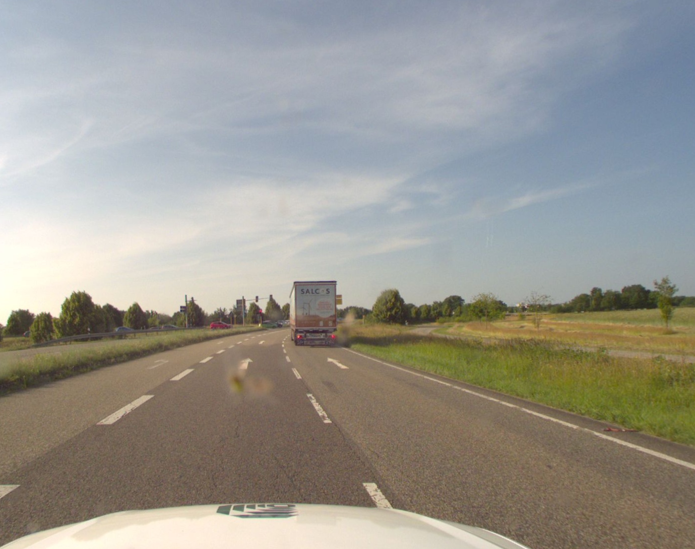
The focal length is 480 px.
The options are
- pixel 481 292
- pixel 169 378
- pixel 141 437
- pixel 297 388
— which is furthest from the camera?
pixel 481 292

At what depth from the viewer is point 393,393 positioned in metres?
10.5

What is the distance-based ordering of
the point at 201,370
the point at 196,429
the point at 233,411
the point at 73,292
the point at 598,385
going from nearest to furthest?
the point at 196,429 → the point at 233,411 → the point at 598,385 → the point at 201,370 → the point at 73,292

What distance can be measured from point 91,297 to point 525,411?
165ft

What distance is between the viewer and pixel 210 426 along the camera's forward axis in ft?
21.9

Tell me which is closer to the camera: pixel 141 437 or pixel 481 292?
pixel 141 437

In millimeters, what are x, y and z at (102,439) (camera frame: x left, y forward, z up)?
(3288, 5808, -2178)

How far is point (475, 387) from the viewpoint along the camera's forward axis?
461 inches

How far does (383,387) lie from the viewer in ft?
37.3

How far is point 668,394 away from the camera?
10.2m

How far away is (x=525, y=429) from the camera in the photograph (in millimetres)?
7214

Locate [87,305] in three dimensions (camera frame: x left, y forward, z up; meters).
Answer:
(27.83, 47.11, -3.02)

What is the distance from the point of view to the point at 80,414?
738 centimetres

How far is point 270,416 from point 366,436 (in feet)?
6.58

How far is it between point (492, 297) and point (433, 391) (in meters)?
52.6

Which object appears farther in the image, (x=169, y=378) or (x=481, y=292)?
(x=481, y=292)

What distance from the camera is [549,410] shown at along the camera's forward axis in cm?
881

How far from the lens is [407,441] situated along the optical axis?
6.20 metres

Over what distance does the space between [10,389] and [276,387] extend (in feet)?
21.1

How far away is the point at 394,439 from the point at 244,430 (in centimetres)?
208

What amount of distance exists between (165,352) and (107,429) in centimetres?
1954

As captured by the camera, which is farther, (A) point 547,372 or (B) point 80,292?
(B) point 80,292

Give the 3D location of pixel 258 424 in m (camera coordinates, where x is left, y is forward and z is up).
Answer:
(1.36, 6.97, -2.22)
